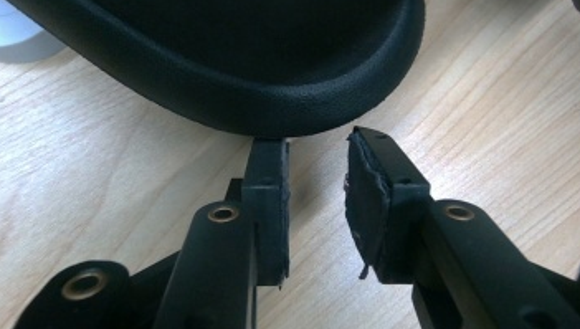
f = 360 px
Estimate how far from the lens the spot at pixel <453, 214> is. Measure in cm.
Close to 7.1 centimetres.
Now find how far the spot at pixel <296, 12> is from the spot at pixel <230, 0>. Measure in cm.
Close to 1.7 centimetres.
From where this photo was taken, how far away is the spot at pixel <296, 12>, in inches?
The spot at pixel <296, 12> sits about 3.6 inches away.
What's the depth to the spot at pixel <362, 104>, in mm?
89 millimetres, roughly.
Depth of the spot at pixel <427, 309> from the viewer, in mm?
Approximately 71 millimetres.
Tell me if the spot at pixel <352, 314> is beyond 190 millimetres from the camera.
no
